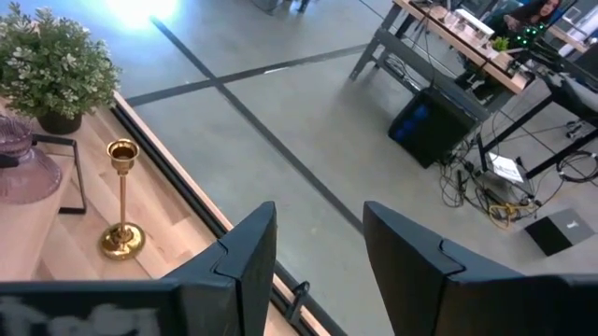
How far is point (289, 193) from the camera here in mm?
1858

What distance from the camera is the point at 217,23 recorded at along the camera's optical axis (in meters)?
2.74

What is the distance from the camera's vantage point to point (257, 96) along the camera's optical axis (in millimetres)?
2323

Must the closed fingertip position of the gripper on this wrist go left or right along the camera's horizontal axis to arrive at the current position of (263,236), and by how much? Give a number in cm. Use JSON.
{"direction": "left", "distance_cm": 1.9}

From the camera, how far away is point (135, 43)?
7.082ft

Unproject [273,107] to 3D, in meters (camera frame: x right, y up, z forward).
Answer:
(-0.190, 0.441, 2.307)

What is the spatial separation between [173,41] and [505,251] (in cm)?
303.4

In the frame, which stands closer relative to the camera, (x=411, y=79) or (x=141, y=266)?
(x=141, y=266)

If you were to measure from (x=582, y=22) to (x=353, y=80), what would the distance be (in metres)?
1.99

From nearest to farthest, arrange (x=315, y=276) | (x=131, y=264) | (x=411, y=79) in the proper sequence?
(x=131, y=264) → (x=315, y=276) → (x=411, y=79)

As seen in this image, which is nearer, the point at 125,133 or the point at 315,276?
the point at 125,133

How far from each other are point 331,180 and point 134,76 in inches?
57.36

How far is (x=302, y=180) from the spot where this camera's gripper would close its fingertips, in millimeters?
1859

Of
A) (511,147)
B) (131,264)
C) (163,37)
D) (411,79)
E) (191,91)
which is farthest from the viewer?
(511,147)

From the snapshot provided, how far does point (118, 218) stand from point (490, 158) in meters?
3.11

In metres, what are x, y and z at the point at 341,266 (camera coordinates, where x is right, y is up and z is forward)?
(0.238, -0.556, 1.685)

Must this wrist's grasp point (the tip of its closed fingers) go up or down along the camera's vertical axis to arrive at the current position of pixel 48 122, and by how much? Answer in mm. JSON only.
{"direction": "up", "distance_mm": 98}

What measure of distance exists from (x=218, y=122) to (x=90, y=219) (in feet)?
5.06

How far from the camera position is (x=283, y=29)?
3175 mm

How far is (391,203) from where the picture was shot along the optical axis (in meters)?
2.17

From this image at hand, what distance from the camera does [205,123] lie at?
1.94 metres

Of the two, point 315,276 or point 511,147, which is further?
point 511,147

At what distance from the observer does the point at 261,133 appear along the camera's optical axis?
208.1 cm

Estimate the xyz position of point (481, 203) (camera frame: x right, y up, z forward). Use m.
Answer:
(1.568, -0.324, 2.591)

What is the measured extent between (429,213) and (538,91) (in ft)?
7.50

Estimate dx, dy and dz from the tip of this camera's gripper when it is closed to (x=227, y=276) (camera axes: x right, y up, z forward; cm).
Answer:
(-2.4, -0.3, -5.1)

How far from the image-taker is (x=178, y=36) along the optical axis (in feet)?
7.88
